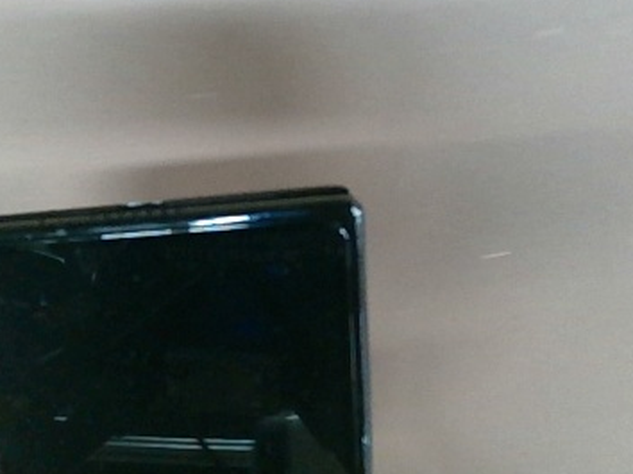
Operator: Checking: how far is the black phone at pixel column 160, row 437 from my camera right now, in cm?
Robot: It's 11.9 cm away.
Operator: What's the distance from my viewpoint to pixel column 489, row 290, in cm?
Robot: I'd estimate 20.8 cm.
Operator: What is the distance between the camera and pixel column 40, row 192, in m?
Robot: It's 0.188 m away.
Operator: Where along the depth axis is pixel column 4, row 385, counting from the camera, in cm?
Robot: The camera is 11.4 cm from pixel column 4, row 385.
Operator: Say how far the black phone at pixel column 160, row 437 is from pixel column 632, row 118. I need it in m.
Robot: Somewhere around 0.150 m.
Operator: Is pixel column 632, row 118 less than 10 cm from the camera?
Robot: no
